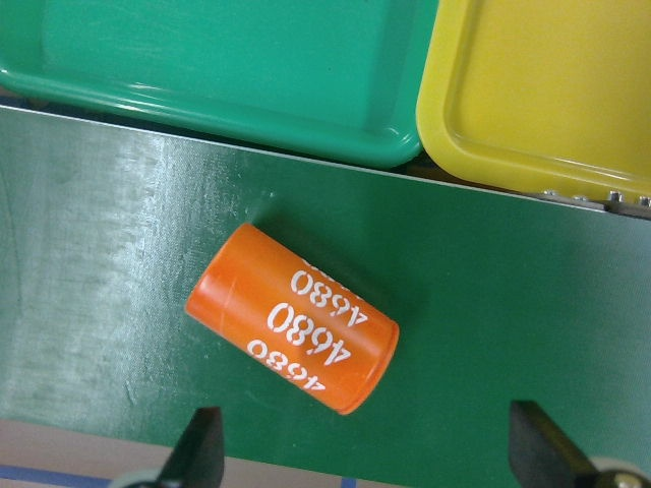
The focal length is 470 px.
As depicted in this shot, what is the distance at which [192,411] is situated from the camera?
227 mm

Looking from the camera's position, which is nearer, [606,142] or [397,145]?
[397,145]

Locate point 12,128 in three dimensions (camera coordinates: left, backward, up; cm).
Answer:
(14.2, -21.3, 5.2)

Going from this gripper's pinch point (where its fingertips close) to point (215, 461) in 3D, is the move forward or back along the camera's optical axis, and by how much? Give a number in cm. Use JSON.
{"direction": "back", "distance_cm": 2.4}

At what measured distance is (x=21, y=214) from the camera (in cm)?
21.7

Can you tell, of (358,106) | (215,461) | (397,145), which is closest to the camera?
(215,461)

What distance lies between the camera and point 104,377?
22.6 cm

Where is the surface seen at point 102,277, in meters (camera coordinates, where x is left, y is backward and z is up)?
(0.105, -0.220, -0.015)

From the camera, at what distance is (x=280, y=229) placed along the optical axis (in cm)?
21.7

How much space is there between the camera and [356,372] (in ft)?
0.611

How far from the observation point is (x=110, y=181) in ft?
0.706

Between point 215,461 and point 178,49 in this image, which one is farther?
point 178,49

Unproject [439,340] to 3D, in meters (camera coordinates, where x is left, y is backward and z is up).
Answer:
(-0.053, -0.223, -0.045)

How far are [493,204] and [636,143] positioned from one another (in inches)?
5.16

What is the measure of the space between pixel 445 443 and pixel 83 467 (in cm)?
23.9

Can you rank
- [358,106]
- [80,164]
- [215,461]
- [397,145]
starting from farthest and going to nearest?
[358,106], [397,145], [80,164], [215,461]

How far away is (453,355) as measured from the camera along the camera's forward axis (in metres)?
0.223

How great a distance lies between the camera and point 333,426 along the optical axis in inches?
8.96

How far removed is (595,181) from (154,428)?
0.858 feet

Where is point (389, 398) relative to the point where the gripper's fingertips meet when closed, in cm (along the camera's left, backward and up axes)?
(-1.8, -6.6, -1.6)

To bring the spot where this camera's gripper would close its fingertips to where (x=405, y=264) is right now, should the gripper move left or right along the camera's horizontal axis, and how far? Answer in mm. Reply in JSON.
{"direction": "right", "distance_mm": 24}

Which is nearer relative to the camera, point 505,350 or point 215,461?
point 215,461

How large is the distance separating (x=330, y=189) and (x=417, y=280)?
5.8 centimetres

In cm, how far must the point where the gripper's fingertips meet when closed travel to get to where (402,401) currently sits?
7.2

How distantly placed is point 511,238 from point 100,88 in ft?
0.745

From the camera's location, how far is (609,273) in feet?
0.717
